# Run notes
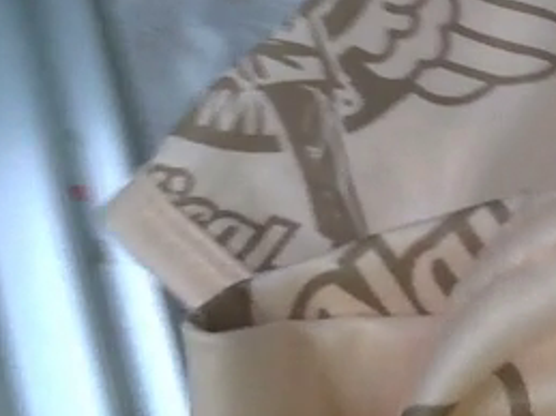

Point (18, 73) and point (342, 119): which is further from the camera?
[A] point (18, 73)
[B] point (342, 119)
A
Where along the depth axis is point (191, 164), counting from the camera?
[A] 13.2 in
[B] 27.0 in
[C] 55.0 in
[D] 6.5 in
D
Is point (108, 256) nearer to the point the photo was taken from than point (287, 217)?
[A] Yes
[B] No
B
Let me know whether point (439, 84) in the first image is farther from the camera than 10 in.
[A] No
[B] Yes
A
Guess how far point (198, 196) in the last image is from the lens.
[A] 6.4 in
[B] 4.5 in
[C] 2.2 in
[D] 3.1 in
A
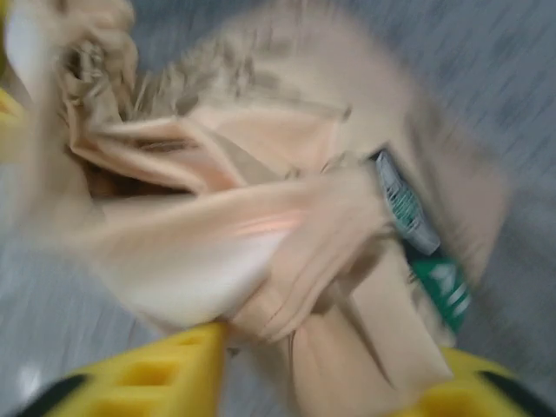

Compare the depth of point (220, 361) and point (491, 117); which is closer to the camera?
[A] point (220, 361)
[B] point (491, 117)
A
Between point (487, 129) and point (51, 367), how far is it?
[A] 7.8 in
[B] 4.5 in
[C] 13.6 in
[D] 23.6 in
D
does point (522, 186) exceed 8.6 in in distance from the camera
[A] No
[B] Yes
B
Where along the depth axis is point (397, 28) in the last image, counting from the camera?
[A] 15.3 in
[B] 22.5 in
B
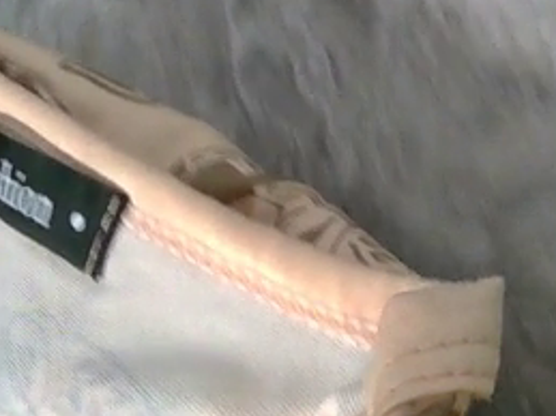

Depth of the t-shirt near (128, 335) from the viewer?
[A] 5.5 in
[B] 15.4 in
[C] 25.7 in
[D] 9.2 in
A
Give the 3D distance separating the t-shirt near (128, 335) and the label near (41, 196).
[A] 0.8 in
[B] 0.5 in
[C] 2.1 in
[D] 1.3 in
D
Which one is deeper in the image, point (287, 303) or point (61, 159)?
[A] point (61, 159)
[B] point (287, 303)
A
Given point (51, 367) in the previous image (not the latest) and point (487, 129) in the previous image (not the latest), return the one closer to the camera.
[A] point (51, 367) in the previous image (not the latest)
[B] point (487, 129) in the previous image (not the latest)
A
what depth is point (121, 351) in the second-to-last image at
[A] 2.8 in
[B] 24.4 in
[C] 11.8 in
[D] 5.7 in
C
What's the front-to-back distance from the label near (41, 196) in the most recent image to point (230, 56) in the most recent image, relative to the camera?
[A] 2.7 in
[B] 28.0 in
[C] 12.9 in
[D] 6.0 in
A
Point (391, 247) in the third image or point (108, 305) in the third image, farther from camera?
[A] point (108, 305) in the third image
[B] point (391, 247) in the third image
B
